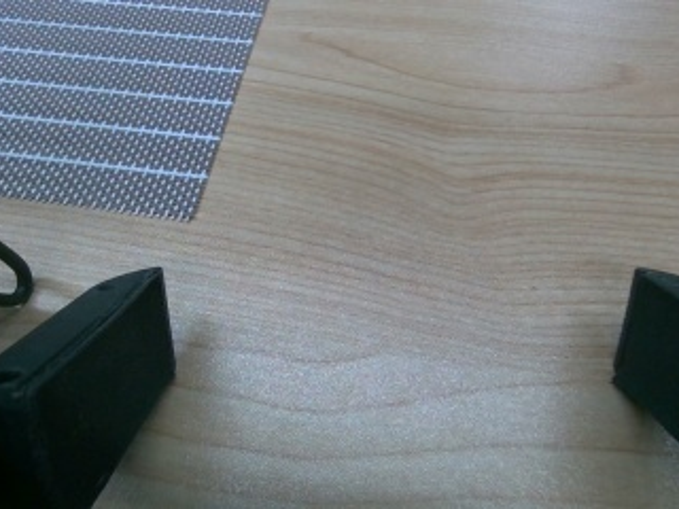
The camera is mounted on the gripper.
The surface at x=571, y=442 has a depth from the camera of 9cm.
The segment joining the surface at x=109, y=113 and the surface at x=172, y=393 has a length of 8cm.
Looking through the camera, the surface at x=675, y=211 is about 11cm away.
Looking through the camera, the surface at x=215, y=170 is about 12cm away.
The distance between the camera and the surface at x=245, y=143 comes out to 12cm.
